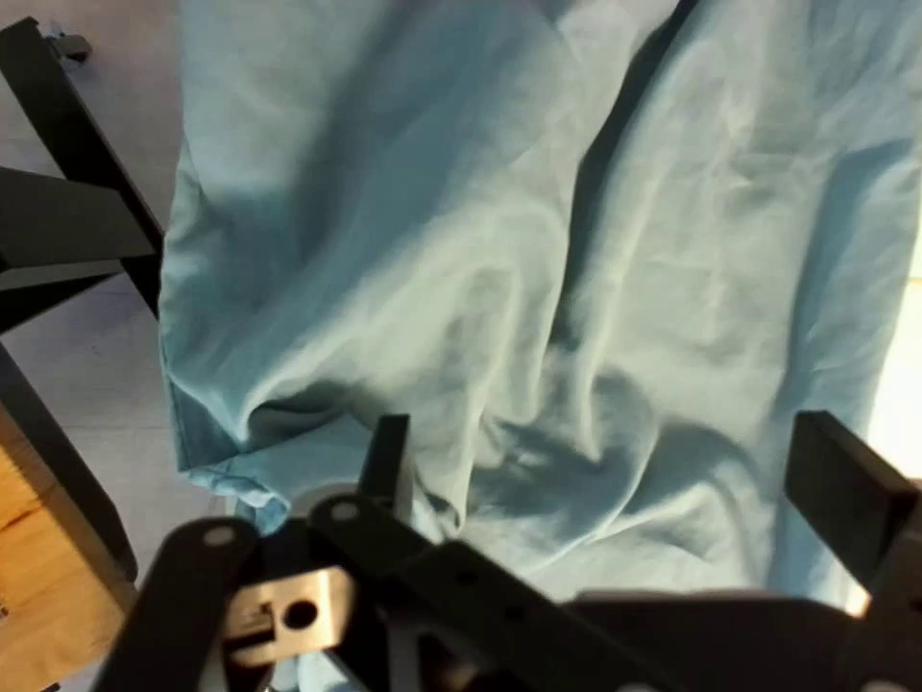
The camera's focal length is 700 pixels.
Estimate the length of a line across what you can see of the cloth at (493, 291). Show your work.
Physical span ≈ 32.5 cm
Endpoints: (162, 283), (900, 303)
Apparent span = √((900 - 162)² + (303 - 283)²) = 738 px
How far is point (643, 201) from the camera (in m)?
0.322
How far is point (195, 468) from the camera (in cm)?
28.9
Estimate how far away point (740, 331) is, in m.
0.343
